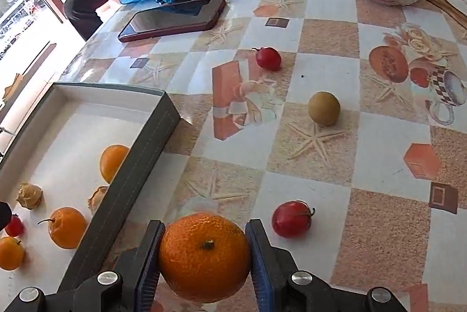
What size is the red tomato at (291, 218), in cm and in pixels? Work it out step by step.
Actual size ≈ 2.4 cm
Edges: (286, 238), (297, 200)
Apparent size = √((297 − 286)² + (238 − 200)²) = 40 px
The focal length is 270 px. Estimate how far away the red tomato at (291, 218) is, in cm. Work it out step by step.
Depth = focal length × actual size / apparent size = 270 × 2.4 / 40 = 16.2 cm
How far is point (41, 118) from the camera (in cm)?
31.0
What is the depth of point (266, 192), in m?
0.182
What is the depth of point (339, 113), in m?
0.177
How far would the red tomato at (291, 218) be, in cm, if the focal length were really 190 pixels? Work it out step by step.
Depth = focal length × actual size / apparent size = 190 × 2.4 / 40 = 11.4 cm
